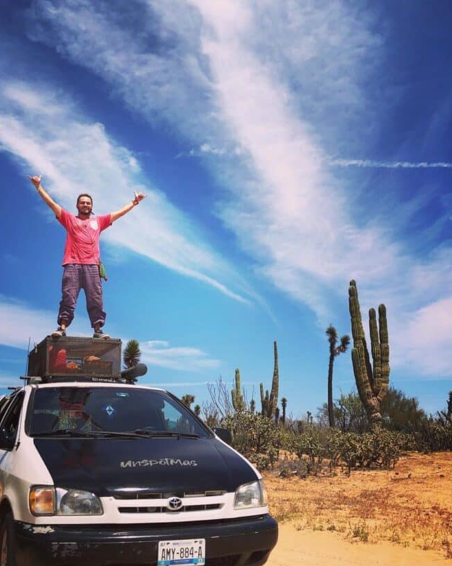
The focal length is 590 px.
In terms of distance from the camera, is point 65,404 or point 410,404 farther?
point 410,404

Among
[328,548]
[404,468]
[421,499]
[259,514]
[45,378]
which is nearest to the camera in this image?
[259,514]

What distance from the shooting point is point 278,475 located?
14841 millimetres

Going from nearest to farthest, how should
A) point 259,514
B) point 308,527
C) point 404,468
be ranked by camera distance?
1. point 259,514
2. point 308,527
3. point 404,468

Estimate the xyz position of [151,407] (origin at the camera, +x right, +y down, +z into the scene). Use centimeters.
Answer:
(-71, 119, 561)

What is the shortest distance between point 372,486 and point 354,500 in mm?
2362

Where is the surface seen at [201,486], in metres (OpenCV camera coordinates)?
(-0.17, 1.45, 4.22)

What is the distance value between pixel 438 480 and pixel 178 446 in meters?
10.8

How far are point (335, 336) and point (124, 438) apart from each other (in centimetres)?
4167

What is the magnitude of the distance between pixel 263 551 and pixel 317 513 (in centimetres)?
547

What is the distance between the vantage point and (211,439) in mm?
5263

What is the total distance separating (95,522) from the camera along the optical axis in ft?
12.6

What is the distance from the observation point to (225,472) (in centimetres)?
446

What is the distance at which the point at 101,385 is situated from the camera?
18.0ft

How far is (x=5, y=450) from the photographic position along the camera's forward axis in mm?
4856

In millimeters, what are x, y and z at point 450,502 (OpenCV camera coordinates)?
(4032, 3960, 10754)

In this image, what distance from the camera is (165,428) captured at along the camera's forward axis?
18.2 feet

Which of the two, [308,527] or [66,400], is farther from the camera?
[308,527]

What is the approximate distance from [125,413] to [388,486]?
9.36 m

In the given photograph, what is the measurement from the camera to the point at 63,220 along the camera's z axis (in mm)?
10223

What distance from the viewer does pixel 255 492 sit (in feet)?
14.8

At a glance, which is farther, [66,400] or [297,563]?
[297,563]

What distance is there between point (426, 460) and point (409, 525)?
33.4ft
